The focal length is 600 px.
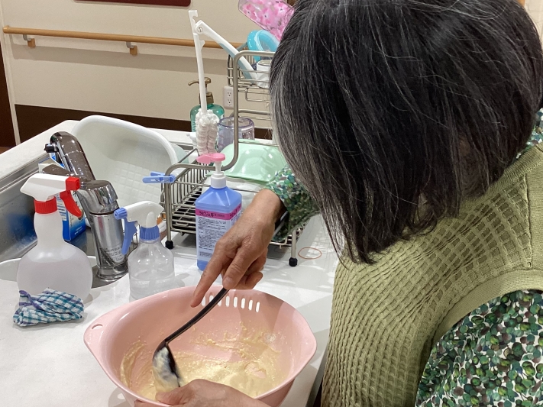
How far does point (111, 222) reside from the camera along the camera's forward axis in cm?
121

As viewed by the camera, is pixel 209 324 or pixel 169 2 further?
pixel 169 2

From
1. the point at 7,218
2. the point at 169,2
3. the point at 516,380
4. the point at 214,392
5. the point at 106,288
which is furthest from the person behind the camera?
the point at 169,2

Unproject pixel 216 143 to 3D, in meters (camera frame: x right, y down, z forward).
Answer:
(-0.13, -0.14, 1.46)

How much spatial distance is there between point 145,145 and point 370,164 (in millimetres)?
1236

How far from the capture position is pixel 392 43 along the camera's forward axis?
1.73 ft

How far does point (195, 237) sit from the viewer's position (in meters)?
1.34

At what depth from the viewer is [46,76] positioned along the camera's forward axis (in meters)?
3.84

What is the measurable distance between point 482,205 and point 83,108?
3.61 m

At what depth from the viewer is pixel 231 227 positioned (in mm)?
1051

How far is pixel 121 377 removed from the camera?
0.84 meters

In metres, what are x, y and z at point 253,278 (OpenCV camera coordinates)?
(-0.03, 0.12, 0.99)

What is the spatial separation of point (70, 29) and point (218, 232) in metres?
2.98

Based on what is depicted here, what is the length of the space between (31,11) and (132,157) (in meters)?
2.47

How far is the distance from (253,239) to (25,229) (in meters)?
0.86

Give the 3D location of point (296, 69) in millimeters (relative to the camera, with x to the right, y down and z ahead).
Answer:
(24, -128, 582)

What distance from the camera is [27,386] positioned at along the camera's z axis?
89 centimetres

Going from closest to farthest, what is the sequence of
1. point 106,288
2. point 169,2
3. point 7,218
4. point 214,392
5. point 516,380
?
1. point 516,380
2. point 214,392
3. point 106,288
4. point 7,218
5. point 169,2

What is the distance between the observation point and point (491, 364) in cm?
55

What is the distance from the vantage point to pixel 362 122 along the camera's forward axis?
1.78ft

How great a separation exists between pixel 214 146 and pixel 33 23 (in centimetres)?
283

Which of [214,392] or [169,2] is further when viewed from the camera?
[169,2]
